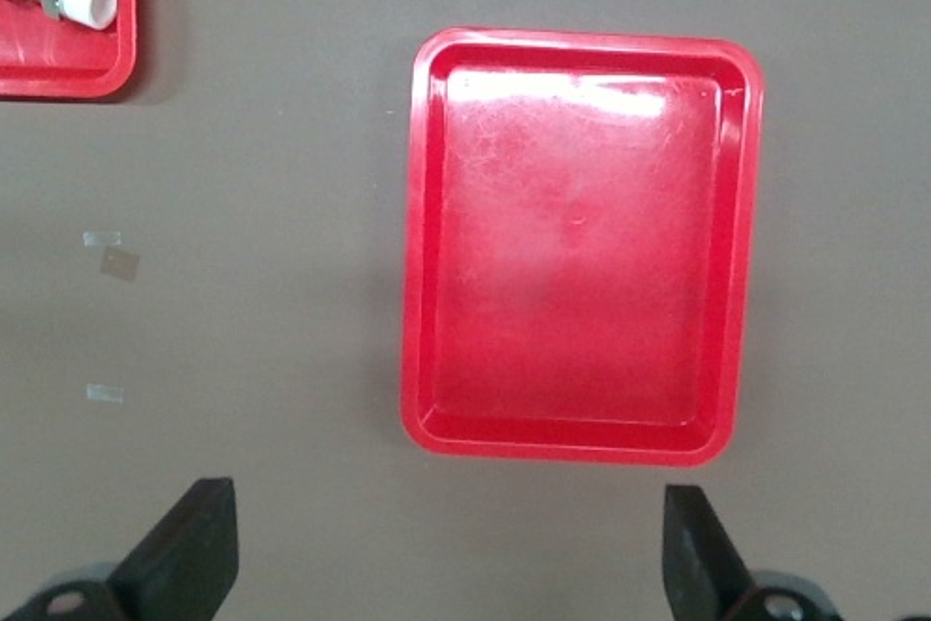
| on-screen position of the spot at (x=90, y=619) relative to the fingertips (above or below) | below |
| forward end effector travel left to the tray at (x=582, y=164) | 42.3 cm |
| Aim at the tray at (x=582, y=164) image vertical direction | up |
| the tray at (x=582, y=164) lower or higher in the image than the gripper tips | higher |
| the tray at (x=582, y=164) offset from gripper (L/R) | right: 7.6 cm |
